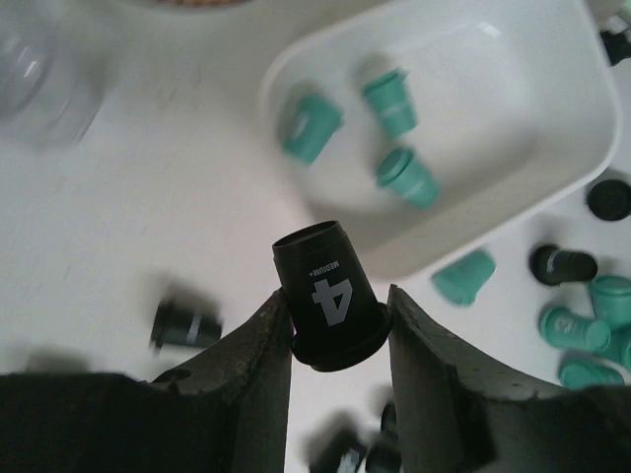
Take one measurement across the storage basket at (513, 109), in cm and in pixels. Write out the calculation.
True size ≈ 23.4 cm
Edges: (301, 194), (592, 24)
Size in pixels = √((592 - 301)² + (194 - 24)²) = 337 px
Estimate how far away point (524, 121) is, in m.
0.328
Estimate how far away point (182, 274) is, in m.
0.275
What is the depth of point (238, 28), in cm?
27.8
